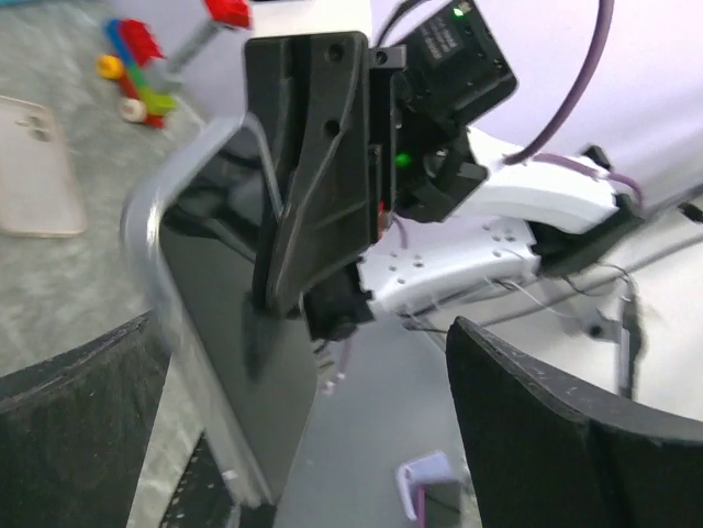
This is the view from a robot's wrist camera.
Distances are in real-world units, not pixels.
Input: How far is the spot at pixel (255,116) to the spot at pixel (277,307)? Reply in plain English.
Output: A string stretched from the spot at pixel (255,116) to the spot at pixel (277,307) would measure 8.9 centimetres.
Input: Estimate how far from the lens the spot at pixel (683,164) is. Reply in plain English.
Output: From where the picture was taken, the spot at pixel (683,164) is about 76.5 centimetres away.
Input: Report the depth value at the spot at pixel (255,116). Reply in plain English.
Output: The camera sees the spot at pixel (255,116) at a depth of 21.1 centimetres.
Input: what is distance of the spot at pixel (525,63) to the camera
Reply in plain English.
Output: The range from the camera to the spot at pixel (525,63) is 68.4 centimetres.
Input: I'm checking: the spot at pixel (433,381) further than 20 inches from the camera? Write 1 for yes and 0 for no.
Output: 1
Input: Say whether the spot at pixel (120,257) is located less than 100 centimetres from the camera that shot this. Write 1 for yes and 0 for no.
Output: 1
